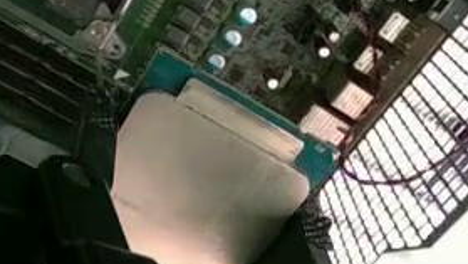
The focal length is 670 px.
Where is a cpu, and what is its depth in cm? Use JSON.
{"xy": [213, 194], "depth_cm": 14.5}
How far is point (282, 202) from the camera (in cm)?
14.3
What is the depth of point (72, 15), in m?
0.320
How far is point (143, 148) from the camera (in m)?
0.138
